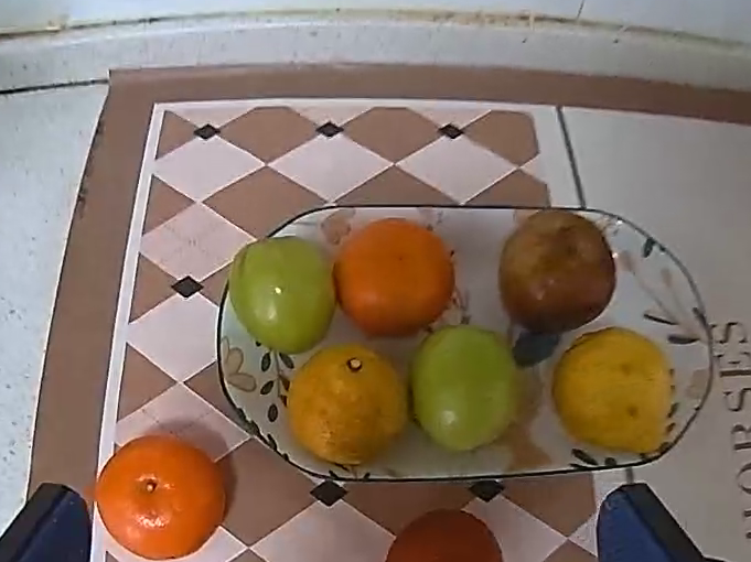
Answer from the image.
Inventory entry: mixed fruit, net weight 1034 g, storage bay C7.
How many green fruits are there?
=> There are two green fruits.
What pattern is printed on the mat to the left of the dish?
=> Brown and pale diamonds with small black diamonds
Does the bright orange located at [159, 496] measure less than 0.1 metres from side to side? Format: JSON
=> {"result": true}
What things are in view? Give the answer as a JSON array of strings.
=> ["green fruits", "orange fruits", "yellow fruit", "reddish-brown fruit", "dish", "printed mat", "gripper fingers"]
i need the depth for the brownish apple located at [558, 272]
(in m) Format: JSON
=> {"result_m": 0.334}
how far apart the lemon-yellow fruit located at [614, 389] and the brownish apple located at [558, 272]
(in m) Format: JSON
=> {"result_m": 0.068}
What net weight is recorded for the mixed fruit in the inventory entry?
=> 1034 g
